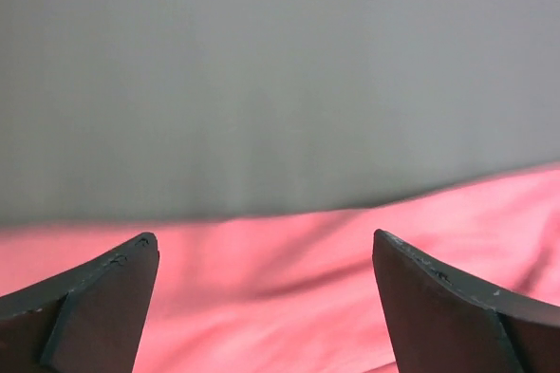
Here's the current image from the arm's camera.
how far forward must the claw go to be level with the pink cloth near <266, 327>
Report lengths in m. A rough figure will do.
0.01m or so.
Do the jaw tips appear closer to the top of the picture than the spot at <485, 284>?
Yes.
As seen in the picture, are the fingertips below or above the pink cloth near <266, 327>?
The fingertips appear above the pink cloth near <266, 327> in the picture.
